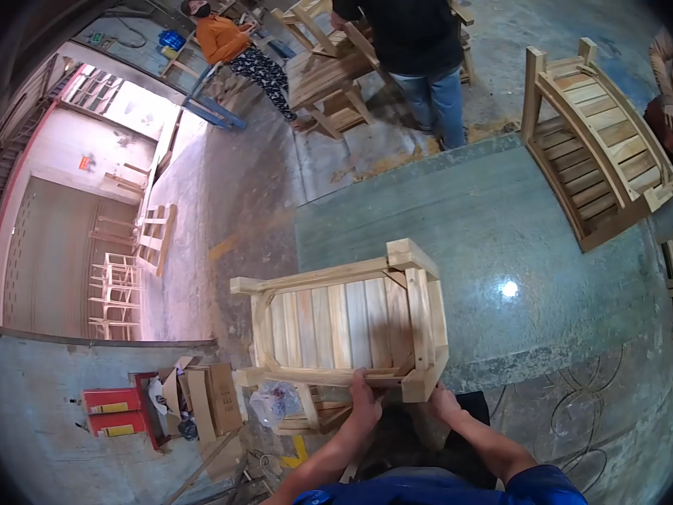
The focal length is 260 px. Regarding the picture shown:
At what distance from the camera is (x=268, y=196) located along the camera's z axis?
192.6 centimetres

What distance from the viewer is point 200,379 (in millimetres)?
1376

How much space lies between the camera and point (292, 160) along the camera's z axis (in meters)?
1.855

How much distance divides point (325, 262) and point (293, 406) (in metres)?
0.645

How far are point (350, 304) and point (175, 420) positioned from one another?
1.683 metres

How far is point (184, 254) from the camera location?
8.095 feet

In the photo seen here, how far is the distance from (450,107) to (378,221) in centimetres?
61.9

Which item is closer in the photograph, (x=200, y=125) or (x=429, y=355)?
(x=429, y=355)

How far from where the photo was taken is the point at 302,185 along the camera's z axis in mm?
1739

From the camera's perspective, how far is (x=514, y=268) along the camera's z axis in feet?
2.315

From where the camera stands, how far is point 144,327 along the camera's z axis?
279.8cm

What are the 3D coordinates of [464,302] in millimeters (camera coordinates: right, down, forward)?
(421, 162, 764)

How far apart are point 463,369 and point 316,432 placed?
0.695 m

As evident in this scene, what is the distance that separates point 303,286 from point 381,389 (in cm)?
33.4

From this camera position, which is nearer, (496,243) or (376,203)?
(496,243)

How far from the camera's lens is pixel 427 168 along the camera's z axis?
0.917 meters

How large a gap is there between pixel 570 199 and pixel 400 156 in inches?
40.59

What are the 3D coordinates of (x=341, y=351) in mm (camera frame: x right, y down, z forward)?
(12, 244, 605)

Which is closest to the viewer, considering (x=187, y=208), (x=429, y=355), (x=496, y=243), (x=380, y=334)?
(x=429, y=355)

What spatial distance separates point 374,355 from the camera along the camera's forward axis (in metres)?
0.560

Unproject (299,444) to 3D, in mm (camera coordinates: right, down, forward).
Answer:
(-250, 1251, 1338)

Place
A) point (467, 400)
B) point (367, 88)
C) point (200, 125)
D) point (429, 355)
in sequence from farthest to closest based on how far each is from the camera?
1. point (200, 125)
2. point (367, 88)
3. point (467, 400)
4. point (429, 355)

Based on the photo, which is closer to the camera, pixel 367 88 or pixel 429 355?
pixel 429 355
